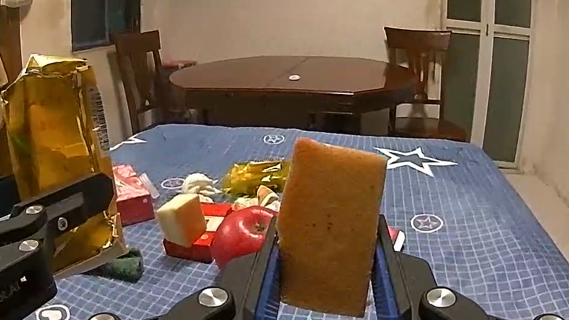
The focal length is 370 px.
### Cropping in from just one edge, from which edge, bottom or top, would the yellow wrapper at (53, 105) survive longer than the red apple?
Bottom.

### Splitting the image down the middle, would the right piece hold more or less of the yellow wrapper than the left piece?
Less.

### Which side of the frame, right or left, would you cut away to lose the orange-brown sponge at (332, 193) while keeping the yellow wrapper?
Right.

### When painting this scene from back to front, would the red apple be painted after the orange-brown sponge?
No.

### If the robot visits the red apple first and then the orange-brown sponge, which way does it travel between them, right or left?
Right.

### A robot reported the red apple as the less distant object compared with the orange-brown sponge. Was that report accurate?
No.

